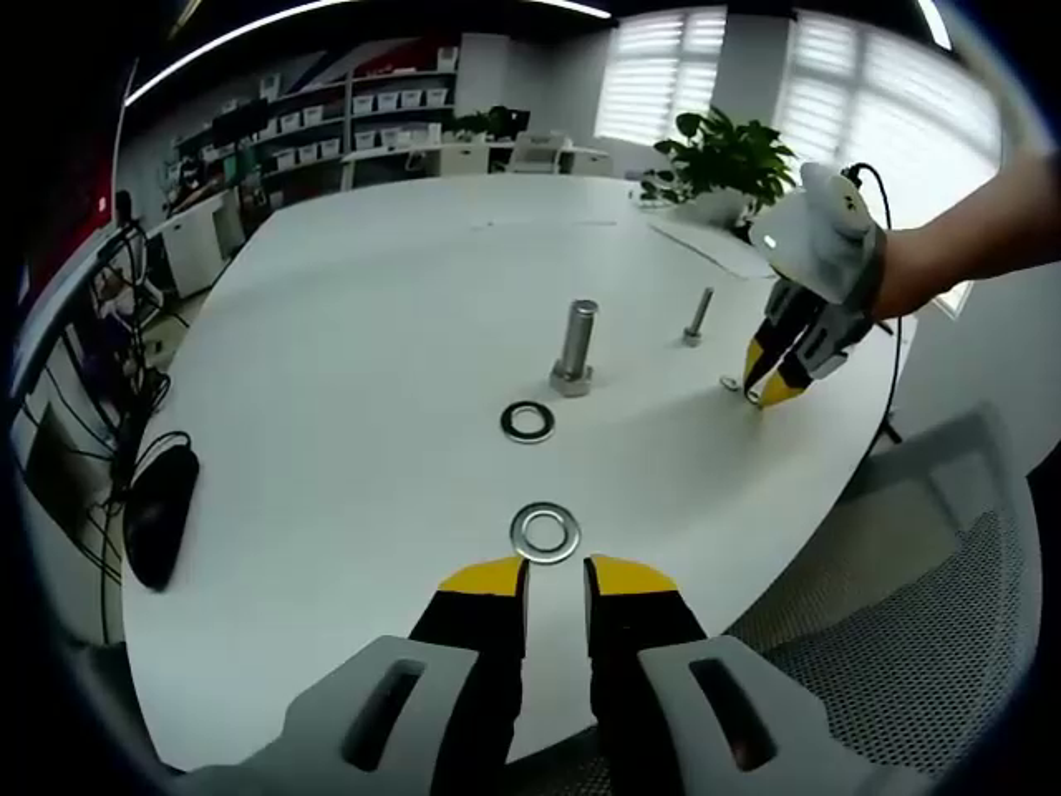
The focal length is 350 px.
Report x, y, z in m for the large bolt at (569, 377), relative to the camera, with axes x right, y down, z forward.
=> 0.015, -0.019, 0.252
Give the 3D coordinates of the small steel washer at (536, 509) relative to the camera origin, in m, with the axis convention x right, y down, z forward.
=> -0.007, 0.059, 0.189
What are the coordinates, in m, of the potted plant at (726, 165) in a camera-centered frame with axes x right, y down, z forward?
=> 0.480, -0.642, 0.693
